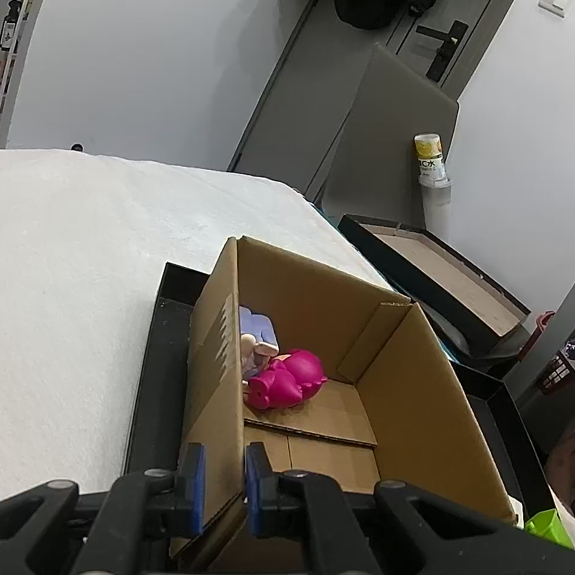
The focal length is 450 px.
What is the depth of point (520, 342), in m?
0.765
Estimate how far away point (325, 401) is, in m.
0.338
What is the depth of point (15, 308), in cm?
30.8
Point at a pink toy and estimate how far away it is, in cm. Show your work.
Position in the image: (292, 379)
Edge pixels: (274, 359), (293, 405)
Size in pixels = √((293 − 274)² + (405 − 359)²) = 50 px
Physical size ≈ 3.3 cm
Depth = focal length × physical size ÷ size in pixels = 450 × 3.3 ÷ 50 = 29.7 cm
